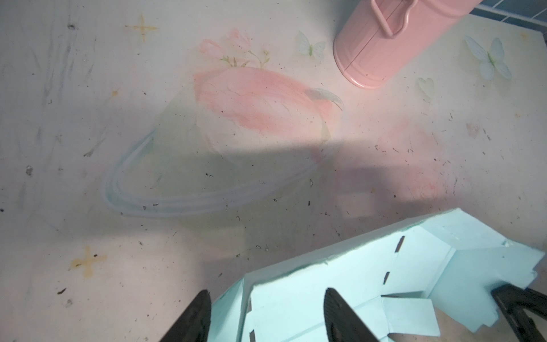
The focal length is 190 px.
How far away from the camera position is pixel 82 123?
0.178 metres

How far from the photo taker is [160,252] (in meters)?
0.175

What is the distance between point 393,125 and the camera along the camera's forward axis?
0.270m

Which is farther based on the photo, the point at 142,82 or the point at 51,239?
the point at 142,82

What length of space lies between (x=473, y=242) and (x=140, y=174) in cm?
31.2

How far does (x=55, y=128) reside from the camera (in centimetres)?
17.2

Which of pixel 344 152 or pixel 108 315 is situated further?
pixel 344 152

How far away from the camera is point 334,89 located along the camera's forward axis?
0.256 m

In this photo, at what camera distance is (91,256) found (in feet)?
0.532

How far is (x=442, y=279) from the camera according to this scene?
0.644ft

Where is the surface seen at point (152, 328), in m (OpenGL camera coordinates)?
(-0.097, -0.112, -0.163)

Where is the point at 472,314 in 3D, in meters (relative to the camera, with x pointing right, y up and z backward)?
(0.190, -0.109, -0.176)

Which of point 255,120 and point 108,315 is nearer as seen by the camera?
point 108,315

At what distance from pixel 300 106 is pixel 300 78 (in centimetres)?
3.8

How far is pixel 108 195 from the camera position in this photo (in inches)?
6.81

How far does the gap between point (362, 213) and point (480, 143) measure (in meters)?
0.261

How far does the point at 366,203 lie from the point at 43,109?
34.2 cm

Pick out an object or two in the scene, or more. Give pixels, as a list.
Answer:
- paper box (283, 305)
